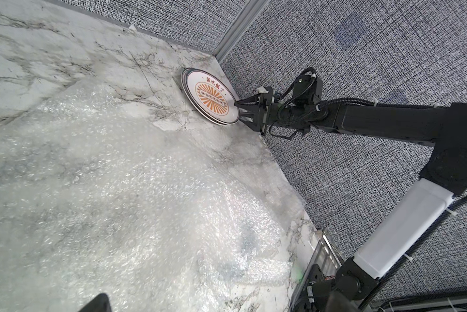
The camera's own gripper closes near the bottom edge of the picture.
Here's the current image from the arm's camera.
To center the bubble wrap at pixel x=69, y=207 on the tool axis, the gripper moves 179 mm to the left and 64 mm down.
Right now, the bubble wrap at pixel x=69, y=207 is 251 mm from the gripper tips.
